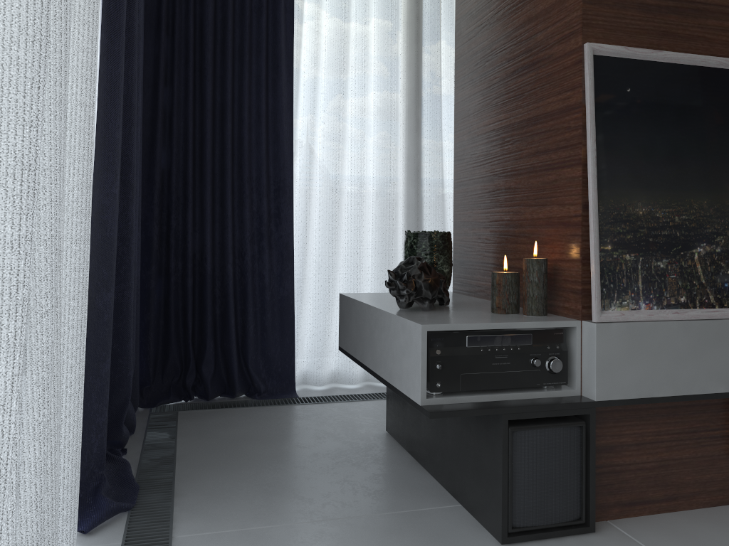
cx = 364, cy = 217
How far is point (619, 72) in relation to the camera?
1618mm

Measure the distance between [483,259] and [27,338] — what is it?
146 cm

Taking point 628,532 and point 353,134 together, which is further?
point 353,134

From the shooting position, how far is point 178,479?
1.81 metres

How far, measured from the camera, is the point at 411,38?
3.10 meters

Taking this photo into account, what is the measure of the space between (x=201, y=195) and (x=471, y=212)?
1.20m

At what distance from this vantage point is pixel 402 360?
1.58 meters

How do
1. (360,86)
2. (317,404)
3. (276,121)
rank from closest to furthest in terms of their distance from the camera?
(317,404)
(276,121)
(360,86)

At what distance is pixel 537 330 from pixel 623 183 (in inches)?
17.2

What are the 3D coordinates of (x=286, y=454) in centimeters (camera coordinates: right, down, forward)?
(-25, 77, 203)

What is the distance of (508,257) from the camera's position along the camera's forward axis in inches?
66.7

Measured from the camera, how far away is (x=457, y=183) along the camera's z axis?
7.61 ft

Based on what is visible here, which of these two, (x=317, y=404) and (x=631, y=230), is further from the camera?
(x=317, y=404)

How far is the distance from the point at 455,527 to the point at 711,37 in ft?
4.77

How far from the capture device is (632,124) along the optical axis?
162 cm

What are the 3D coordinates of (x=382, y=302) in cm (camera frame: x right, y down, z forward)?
(6, 27, 195)

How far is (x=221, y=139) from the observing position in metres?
2.77

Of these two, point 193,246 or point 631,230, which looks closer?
point 631,230

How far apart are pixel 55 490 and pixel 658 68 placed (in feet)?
5.47

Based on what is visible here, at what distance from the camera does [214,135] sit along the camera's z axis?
9.08 feet

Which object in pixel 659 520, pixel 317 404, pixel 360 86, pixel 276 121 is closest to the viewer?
pixel 659 520

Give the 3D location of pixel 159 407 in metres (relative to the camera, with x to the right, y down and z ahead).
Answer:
(-0.84, 0.78, 2.58)

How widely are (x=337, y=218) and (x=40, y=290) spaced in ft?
6.53
